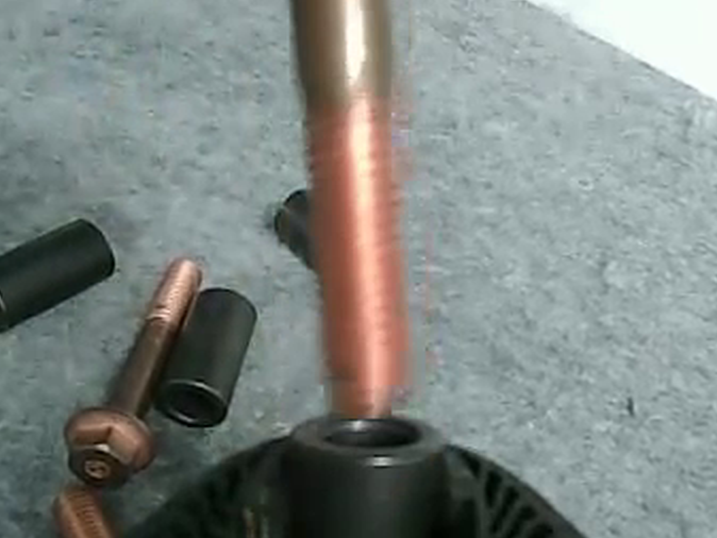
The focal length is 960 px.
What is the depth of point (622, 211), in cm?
35.9
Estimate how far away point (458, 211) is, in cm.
33.3
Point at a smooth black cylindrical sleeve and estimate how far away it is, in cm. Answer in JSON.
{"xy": [20, 283], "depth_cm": 24.1}
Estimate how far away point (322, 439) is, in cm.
12.0
